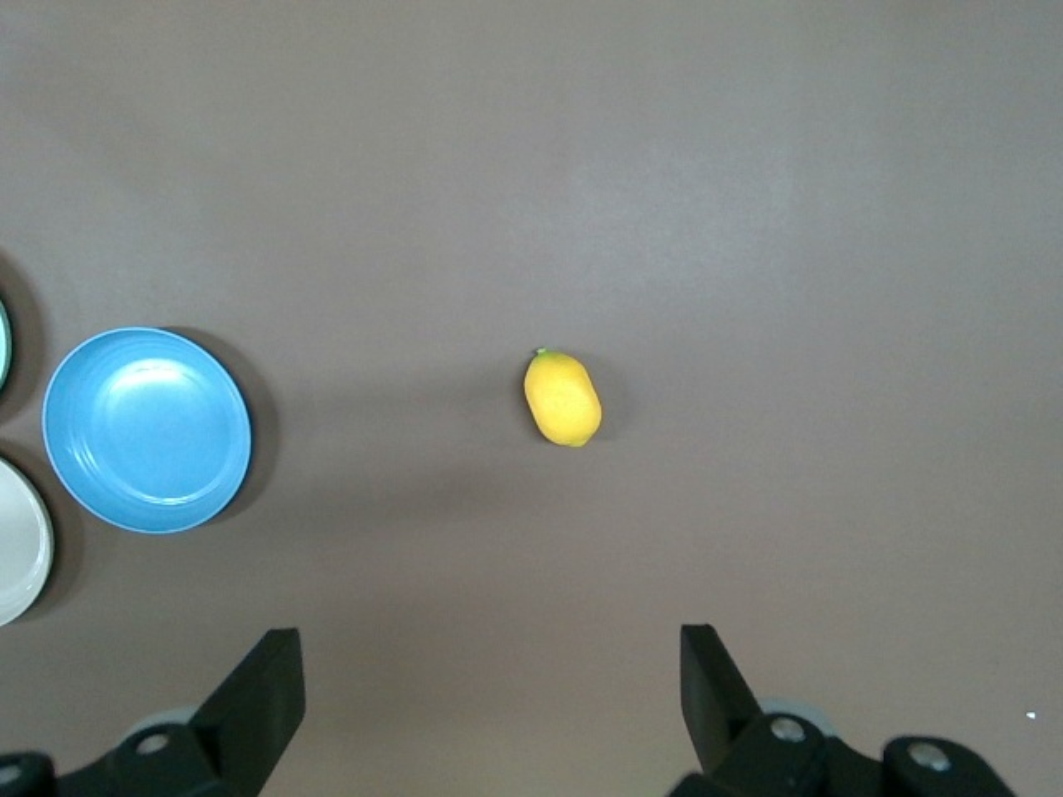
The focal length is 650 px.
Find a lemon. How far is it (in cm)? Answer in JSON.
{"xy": [562, 399], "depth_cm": 54.9}
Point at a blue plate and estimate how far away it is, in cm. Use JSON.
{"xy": [145, 414], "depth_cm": 61.4}
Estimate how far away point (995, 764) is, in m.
0.647
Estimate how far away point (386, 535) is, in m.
0.633
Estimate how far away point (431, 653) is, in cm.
65.1
